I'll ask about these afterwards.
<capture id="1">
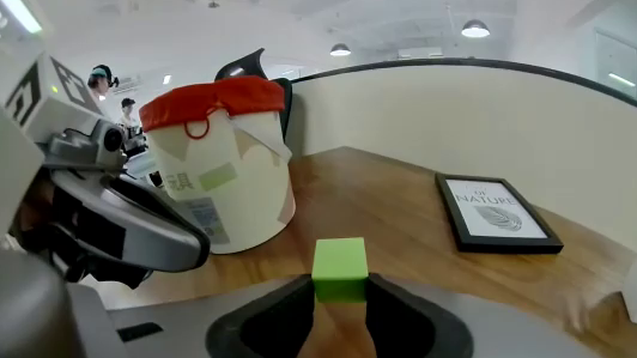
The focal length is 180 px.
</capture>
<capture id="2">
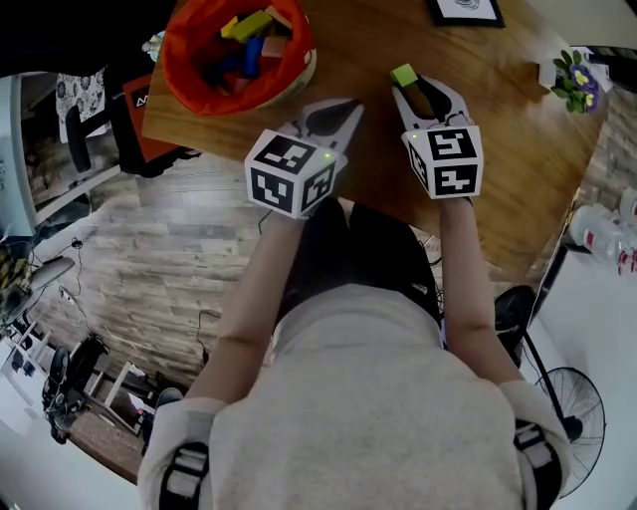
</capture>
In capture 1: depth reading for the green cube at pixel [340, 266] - 10.0 cm
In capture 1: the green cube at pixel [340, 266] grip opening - 3.3 cm
